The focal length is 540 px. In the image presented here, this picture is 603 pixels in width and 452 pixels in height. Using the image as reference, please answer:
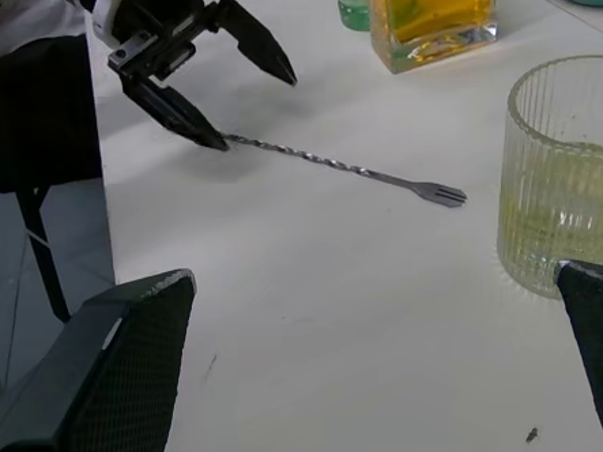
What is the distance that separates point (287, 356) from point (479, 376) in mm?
91

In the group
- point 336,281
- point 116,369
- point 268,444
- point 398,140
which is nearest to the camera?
point 116,369

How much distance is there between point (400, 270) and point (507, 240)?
0.188 feet

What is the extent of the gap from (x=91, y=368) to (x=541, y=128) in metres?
0.24

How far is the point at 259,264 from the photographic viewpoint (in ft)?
1.01

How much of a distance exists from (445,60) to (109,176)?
0.27 m

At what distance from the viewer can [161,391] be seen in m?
0.09

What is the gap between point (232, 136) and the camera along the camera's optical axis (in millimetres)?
398

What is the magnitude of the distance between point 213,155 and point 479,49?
8.77 inches

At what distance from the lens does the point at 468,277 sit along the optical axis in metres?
0.28

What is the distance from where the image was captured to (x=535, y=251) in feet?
0.80

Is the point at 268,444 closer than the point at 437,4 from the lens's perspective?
Yes

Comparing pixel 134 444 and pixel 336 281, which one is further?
pixel 336 281

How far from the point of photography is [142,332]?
75mm

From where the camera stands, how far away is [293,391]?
24.8cm

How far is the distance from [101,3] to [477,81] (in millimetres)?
257

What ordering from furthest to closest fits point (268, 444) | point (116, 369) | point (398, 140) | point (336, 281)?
point (398, 140), point (336, 281), point (268, 444), point (116, 369)

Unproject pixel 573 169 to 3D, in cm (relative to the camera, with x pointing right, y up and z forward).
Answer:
(10.4, 2.2, 20.1)

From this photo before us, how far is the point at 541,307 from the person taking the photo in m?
0.26

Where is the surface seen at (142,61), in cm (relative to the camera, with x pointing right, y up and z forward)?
(-10.1, 10.4, 34.6)

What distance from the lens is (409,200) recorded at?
320 millimetres

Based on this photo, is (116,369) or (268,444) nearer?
(116,369)

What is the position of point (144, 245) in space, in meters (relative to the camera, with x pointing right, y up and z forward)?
(-0.097, -0.012, 0.336)
